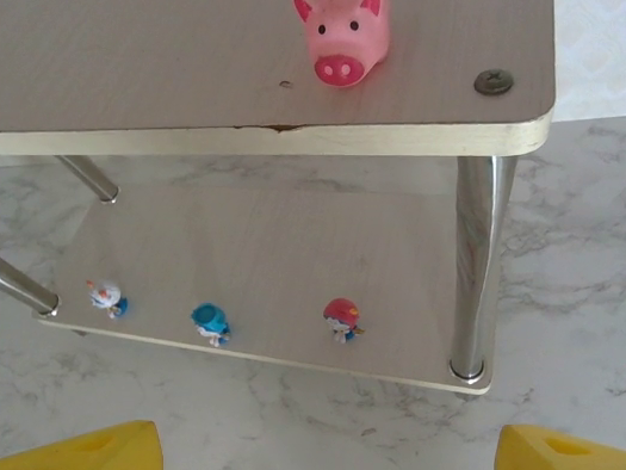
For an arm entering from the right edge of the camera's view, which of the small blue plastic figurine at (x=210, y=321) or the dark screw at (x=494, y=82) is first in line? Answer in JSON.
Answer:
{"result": "the dark screw"}
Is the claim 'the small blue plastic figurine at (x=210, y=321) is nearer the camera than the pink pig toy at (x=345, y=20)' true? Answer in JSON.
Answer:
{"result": "no"}
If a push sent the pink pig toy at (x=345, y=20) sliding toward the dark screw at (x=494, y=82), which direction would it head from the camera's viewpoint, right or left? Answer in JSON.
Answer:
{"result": "right"}
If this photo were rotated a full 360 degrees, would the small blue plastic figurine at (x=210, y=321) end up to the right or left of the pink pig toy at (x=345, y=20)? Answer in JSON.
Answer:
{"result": "left"}
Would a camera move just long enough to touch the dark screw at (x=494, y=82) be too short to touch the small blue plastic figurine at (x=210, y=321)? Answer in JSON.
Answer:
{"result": "yes"}
